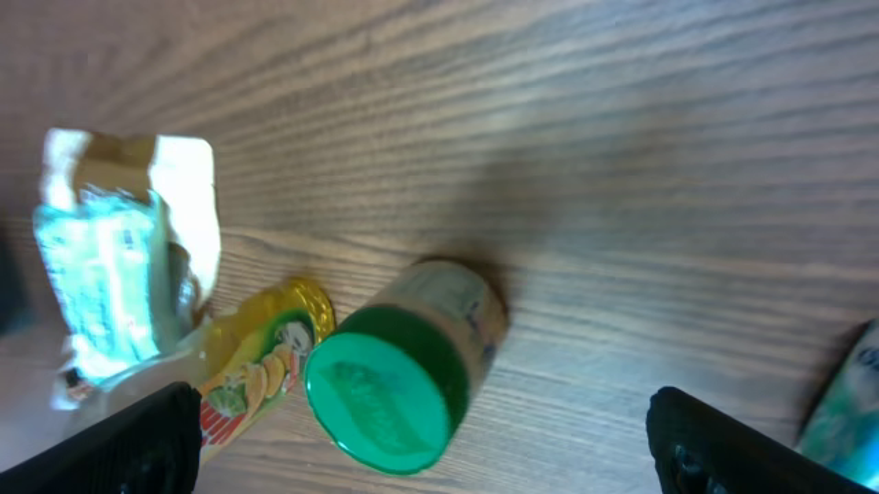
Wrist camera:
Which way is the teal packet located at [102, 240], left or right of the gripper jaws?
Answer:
left
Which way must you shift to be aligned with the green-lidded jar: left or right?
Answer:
left
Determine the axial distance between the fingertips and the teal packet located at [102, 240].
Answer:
about 18.8 cm
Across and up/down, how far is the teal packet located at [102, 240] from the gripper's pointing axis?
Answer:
left: 21.8 cm, down: 4.5 cm
